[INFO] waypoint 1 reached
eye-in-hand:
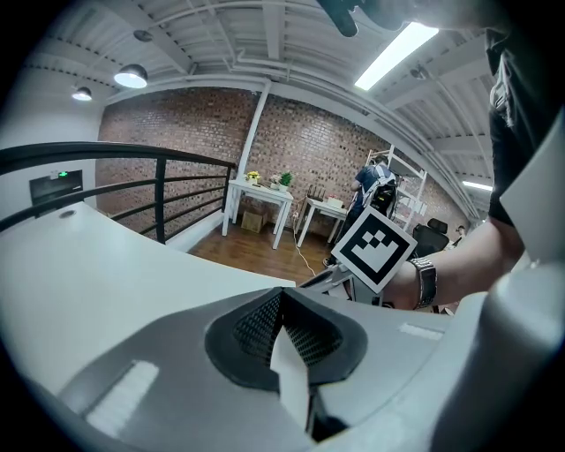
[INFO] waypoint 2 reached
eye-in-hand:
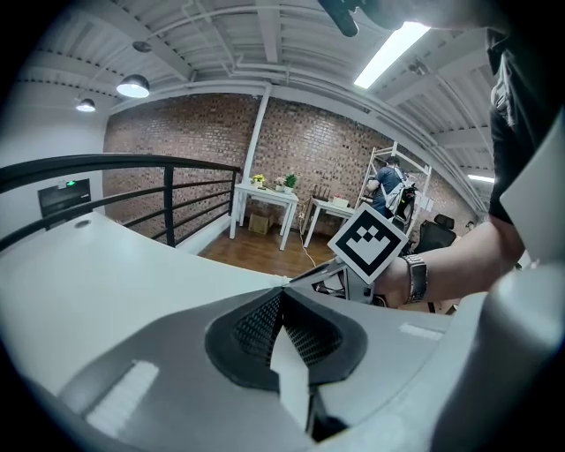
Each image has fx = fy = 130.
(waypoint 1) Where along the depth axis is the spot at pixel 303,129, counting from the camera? The spot at pixel 303,129 lies at roughly 2.10 metres from the camera.
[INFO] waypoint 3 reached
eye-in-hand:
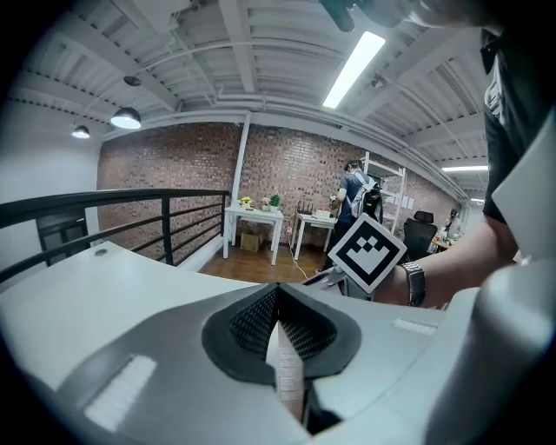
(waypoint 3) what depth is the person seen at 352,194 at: Relative to the camera, the person seen at 352,194 sits at a depth of 1.47 metres.
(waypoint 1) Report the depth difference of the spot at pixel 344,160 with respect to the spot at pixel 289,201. The depth gap between the spot at pixel 289,201 and the farther spot at pixel 344,160 is 0.61 metres.
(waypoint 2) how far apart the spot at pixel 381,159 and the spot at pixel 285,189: The vector from the spot at pixel 381,159 to the spot at pixel 285,189 has a length of 2.04 metres.
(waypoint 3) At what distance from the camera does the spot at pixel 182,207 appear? The distance from the camera to the spot at pixel 182,207 is 2.62 metres.
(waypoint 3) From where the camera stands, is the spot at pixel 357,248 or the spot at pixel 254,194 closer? Of the two, the spot at pixel 357,248 and the spot at pixel 254,194, the one nearest the camera is the spot at pixel 357,248.
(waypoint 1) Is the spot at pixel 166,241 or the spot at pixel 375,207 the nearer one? Checking the spot at pixel 166,241 against the spot at pixel 375,207, the one with less depth is the spot at pixel 166,241.
